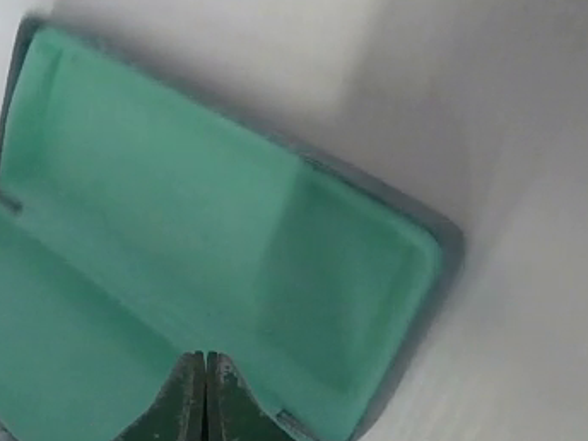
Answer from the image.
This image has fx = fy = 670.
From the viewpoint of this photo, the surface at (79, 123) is 22.2cm away.
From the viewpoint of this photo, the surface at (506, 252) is 16.2cm away.
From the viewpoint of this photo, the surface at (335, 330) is 17.7cm away.
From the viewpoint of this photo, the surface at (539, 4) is 15.7cm away.
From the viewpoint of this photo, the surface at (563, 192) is 15.6cm away.
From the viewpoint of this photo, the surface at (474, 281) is 16.7cm away.
